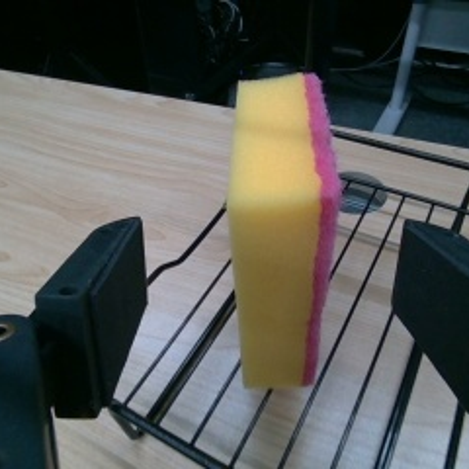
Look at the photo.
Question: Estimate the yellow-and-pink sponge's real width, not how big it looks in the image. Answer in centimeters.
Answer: 2.8 cm

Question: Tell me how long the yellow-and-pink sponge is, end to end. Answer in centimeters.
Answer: 12.1 cm

